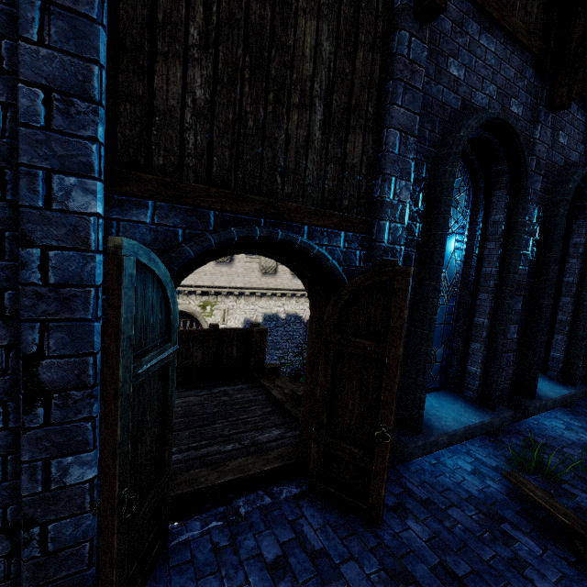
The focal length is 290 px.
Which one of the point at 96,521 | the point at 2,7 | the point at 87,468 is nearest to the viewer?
the point at 2,7

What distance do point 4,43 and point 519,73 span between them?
5.78 metres

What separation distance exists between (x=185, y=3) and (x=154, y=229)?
171 centimetres

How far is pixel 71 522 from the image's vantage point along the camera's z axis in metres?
2.16

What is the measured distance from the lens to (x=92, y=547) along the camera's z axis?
2.26 metres

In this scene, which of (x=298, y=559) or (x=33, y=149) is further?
(x=298, y=559)

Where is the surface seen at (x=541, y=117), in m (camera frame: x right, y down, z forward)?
(3.80, -2.69, 4.50)

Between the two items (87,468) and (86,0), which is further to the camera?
(87,468)

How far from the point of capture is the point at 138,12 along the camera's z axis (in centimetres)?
208

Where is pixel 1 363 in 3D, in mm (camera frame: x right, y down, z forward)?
(-1905, 458, 1914)

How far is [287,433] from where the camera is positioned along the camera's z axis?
14.9 ft

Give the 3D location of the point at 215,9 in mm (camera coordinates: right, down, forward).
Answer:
(-618, -2237, 2312)

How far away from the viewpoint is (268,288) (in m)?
25.5

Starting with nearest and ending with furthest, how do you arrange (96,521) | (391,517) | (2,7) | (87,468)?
(2,7) < (87,468) < (96,521) < (391,517)

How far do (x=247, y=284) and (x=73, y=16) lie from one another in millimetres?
22886

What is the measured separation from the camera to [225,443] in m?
4.16

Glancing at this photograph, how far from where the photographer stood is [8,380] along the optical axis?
6.37 ft

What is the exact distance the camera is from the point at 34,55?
5.77 feet

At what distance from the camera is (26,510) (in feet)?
6.63

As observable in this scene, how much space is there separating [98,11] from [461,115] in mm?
3888

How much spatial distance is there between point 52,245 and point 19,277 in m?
0.28

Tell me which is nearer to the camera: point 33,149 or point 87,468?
point 33,149

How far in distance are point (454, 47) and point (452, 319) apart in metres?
3.70
